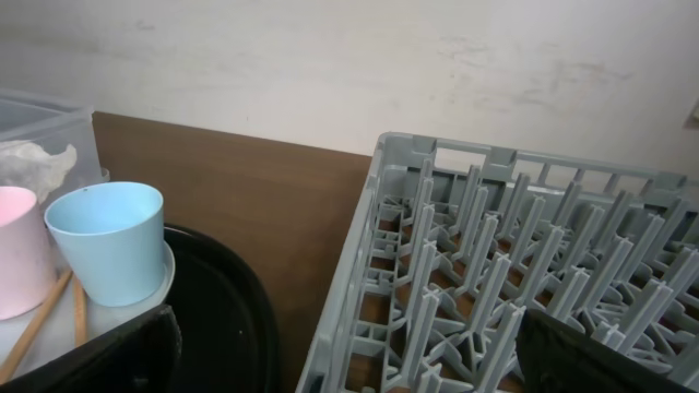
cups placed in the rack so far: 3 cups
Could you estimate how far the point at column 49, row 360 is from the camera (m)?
Maybe 0.251 m.
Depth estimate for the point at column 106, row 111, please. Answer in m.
Its depth is about 0.725 m.
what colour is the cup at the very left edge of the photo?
light pink
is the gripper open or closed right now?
it's open, with its two dark fingers spread wide apart.
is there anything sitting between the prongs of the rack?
no, the part of the rack in view looks empty.
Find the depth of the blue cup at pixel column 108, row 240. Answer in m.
Roughly 0.243 m.
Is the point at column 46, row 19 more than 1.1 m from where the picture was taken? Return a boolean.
False
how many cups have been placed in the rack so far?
3 cups have been placed so far.
